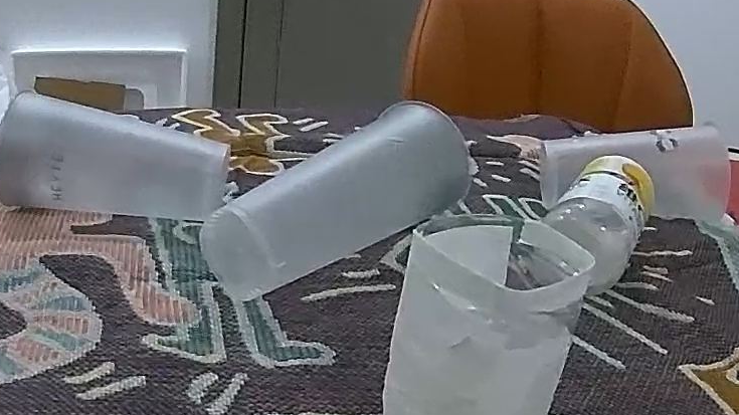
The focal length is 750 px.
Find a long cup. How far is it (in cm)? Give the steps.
Pixel: (62, 154)
Edge pixels: (105, 211), (115, 114)
Apparent span = √((115 − 105)² + (211 − 114)²) = 98 px
Physical span ≈ 6.5 cm
Depth = focal length × physical span / apparent span = 750 × 6.5 / 98 = 49.7 cm
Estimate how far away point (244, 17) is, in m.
1.852
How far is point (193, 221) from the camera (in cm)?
49.3
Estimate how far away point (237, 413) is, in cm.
33.1
